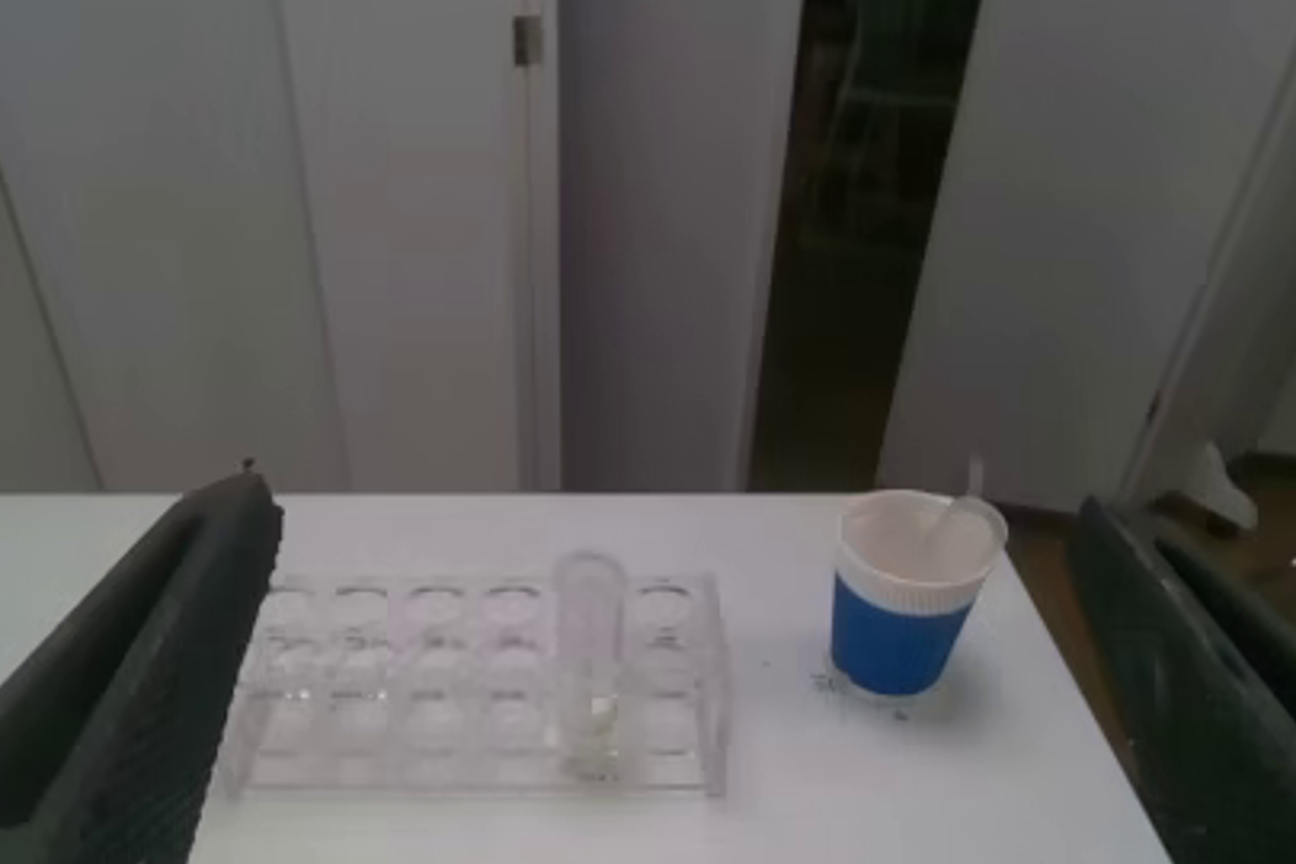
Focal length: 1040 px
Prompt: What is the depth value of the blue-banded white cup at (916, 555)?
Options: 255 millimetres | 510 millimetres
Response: 510 millimetres

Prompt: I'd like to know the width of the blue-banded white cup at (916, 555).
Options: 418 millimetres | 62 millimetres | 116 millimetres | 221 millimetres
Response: 62 millimetres

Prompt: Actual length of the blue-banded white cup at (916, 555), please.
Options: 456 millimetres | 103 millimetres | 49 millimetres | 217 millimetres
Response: 103 millimetres

